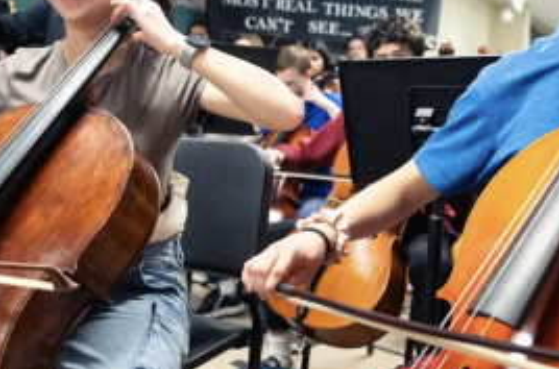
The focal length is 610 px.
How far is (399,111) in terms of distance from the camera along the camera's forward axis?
1723 mm

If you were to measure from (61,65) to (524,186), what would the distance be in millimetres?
1012

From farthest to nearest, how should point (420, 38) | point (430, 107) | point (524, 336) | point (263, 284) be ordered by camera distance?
point (420, 38)
point (430, 107)
point (263, 284)
point (524, 336)

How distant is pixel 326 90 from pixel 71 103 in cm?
300

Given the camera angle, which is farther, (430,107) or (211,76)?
(430,107)

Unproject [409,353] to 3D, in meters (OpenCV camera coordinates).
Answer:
(0.43, 0.54, 2.10)

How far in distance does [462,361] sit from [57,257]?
0.60 m

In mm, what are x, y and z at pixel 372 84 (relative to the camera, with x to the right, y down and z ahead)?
(263, -288, 1726)

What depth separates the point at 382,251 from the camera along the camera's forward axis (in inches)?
78.8

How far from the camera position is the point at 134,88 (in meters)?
1.29

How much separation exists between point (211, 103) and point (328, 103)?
79.7 inches

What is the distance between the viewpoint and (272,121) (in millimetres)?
1272

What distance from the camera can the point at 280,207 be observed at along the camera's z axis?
2.83 meters

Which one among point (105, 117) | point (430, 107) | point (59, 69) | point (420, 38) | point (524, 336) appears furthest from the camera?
point (420, 38)

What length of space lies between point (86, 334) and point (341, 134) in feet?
5.97

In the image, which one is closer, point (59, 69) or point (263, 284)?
point (263, 284)

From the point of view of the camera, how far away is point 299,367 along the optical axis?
2320mm

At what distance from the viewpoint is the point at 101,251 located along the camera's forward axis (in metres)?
0.98

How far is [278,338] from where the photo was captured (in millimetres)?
2262

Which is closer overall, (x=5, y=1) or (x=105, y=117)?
(x=105, y=117)

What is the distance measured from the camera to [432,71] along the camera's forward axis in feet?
5.27

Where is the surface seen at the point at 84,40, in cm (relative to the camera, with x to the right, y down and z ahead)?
(-43, -32, 132)

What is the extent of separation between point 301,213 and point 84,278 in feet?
5.88
